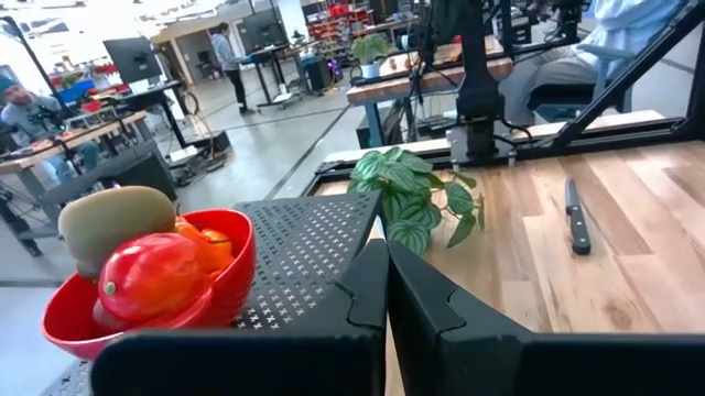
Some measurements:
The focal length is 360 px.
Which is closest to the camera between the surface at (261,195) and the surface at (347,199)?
the surface at (347,199)

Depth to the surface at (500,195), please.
0.6 m

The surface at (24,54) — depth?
3.7 m

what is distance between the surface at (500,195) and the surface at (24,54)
5.1 m

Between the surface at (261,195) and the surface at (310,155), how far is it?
0.9 m

